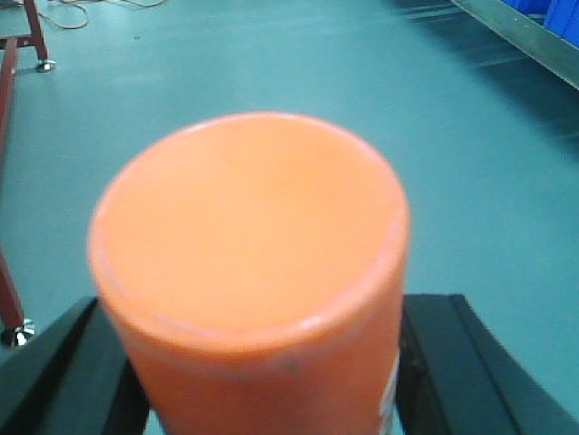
Between the broad orange cylinder at <250, 250> and the point at <143, 108>, which is at greater depth?
point at <143, 108>
Quick one: depth of the point at <311, 61> in metres? A rough figure will do.
2.6
Is the point at <221, 56> or is the point at <90, 157> the farther one from the camera?
point at <221, 56>
